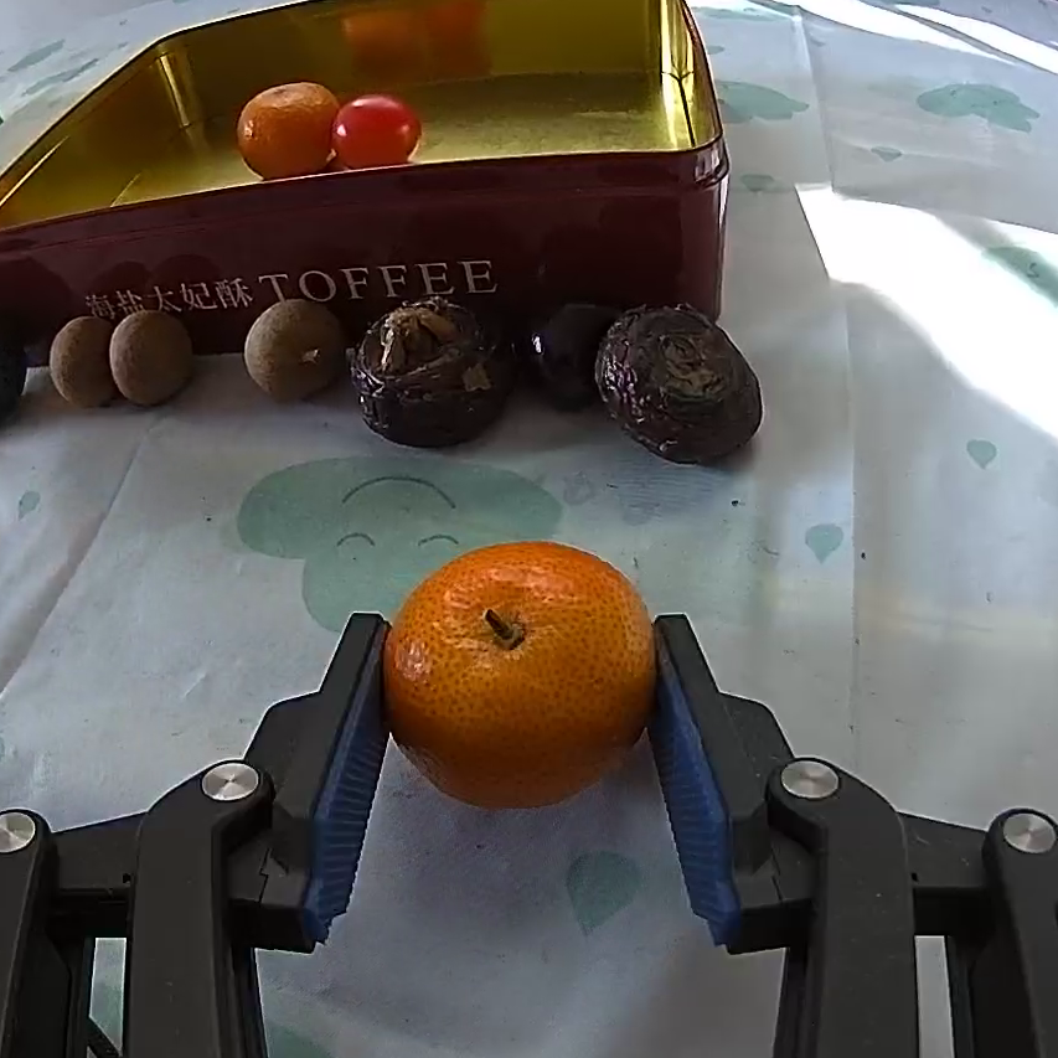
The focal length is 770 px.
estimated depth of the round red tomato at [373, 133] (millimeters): 244
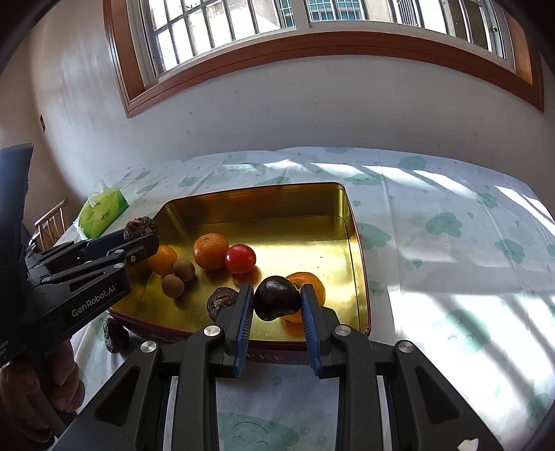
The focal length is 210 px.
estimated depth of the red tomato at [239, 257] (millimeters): 202
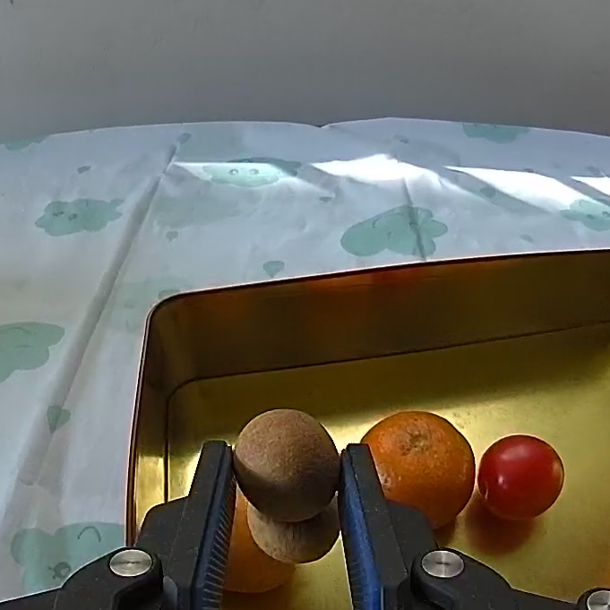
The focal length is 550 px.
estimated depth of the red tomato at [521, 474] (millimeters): 166
